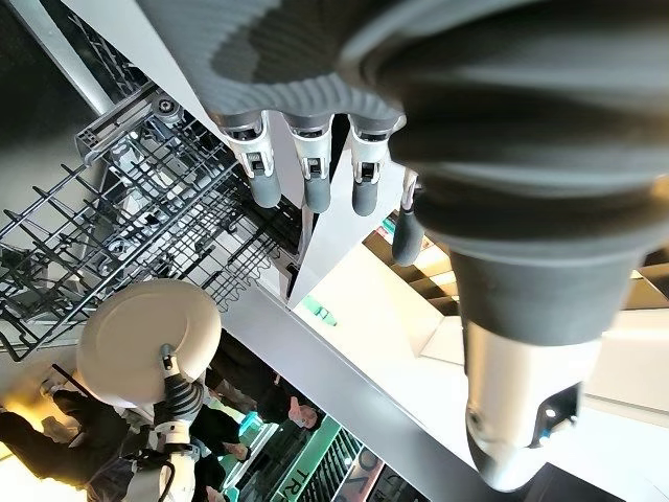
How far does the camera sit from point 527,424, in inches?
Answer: approx. 3.3in
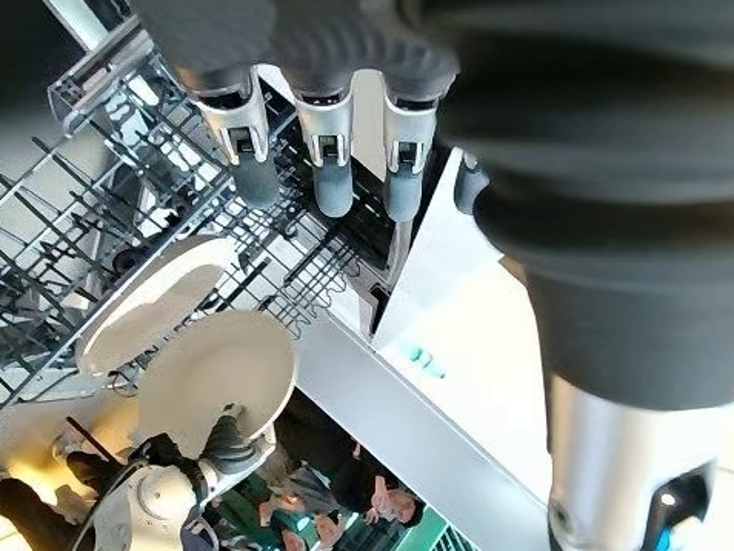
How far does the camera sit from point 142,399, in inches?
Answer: approx. 21.4in
